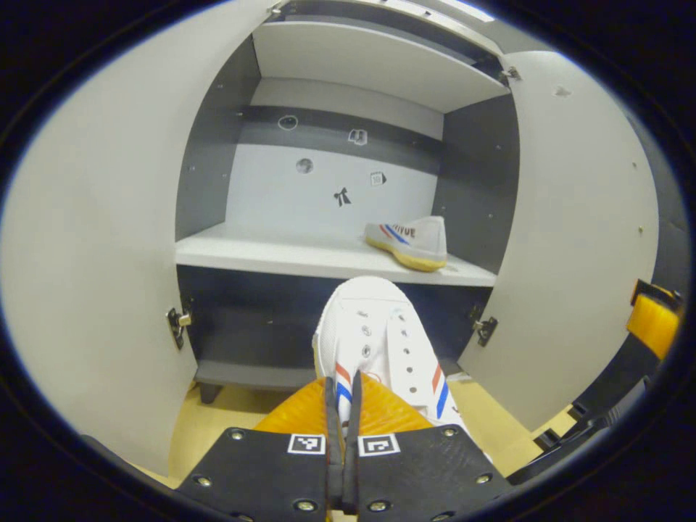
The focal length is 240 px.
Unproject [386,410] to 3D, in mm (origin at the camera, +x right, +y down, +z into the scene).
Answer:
(18, 78, 85)

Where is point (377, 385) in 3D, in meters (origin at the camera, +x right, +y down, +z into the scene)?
(0.017, 0.077, 0.110)

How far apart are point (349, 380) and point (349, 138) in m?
0.463

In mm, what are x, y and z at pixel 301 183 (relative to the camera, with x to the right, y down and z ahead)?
(-90, -172, 424)

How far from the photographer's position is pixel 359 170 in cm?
44.4

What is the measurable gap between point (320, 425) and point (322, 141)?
0.475 meters

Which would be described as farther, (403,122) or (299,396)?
(403,122)

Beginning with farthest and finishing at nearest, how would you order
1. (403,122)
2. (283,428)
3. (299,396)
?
1. (403,122)
2. (299,396)
3. (283,428)

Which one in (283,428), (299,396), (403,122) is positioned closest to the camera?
(283,428)

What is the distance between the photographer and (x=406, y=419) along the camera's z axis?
3.01 inches

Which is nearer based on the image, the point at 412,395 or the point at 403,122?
the point at 412,395

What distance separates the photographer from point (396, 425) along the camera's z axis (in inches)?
2.82

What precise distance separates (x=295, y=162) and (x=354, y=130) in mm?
144

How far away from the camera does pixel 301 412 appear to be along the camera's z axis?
3.28 inches

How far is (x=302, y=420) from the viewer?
0.077 meters

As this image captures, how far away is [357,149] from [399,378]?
0.453 meters

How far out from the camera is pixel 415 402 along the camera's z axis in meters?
0.104

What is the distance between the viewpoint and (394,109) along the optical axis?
40.1 centimetres

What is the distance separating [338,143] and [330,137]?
0.073 feet

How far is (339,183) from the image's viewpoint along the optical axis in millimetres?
444

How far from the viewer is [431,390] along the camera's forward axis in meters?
0.113

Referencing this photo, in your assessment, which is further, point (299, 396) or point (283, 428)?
point (299, 396)
